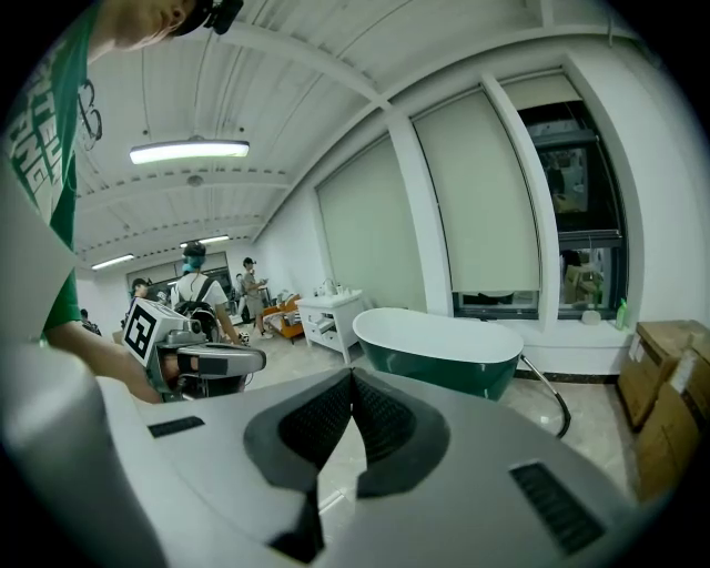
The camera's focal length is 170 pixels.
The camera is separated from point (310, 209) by 247 centimetres.
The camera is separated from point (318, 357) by 215 centimetres.
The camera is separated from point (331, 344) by 204 centimetres.
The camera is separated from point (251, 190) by 247 centimetres.
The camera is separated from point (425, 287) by 149 centimetres.
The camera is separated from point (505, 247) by 104 centimetres.
